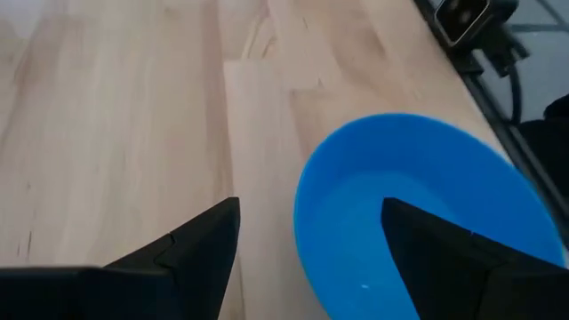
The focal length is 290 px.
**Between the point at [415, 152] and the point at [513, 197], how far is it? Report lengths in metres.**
0.053 m.

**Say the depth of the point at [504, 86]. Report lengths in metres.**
0.256 m.

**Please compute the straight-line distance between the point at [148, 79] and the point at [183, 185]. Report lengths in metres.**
0.096 m.

